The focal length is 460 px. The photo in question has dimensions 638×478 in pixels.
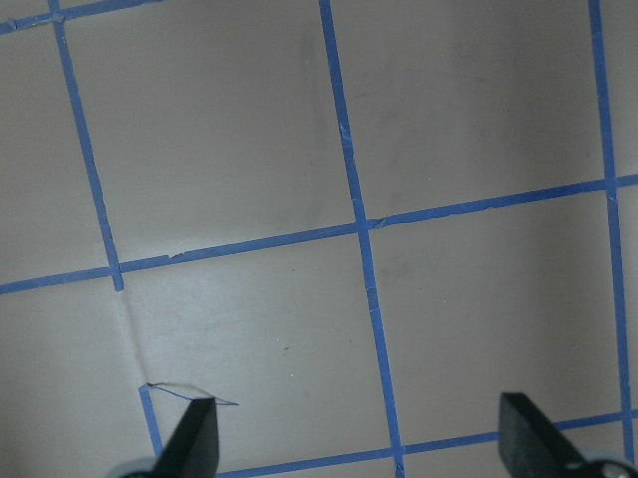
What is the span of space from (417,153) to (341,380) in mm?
238

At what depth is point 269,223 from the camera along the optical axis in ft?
1.468

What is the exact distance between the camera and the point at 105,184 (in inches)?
17.47

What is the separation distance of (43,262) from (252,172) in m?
0.226

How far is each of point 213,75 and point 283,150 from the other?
93 mm

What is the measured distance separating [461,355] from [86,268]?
0.382 m

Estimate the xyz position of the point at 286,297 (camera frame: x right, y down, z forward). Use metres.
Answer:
(-0.034, 0.058, 0.458)

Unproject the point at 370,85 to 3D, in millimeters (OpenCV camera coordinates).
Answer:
(45, -142, 426)

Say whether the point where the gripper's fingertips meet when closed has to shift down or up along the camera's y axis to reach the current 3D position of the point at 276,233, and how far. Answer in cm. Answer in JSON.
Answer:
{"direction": "up", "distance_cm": 6.3}

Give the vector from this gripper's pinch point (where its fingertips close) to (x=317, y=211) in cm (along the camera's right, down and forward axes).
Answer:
(-1.5, -8.4, 28.5)

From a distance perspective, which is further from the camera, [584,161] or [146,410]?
[146,410]

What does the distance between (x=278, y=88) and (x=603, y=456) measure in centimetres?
49.8

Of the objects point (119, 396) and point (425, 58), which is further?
point (119, 396)

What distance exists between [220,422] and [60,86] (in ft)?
1.195

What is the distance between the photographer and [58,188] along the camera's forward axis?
44.5cm

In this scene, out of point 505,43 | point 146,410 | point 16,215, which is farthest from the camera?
point 146,410

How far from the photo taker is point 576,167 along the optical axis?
0.435 meters

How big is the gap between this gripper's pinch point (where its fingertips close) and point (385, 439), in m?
0.358

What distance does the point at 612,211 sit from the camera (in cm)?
44.1

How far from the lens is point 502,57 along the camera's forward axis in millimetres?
421

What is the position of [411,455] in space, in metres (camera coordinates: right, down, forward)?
(0.094, 0.226, 0.483)

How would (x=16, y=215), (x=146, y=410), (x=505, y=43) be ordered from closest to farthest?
(x=505, y=43) < (x=16, y=215) < (x=146, y=410)

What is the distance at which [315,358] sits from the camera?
46.8 cm

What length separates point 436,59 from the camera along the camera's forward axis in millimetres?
422

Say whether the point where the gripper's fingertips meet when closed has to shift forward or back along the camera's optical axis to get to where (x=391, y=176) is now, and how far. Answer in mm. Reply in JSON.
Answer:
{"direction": "forward", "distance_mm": 279}

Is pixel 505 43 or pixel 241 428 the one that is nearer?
pixel 505 43

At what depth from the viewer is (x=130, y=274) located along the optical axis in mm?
457
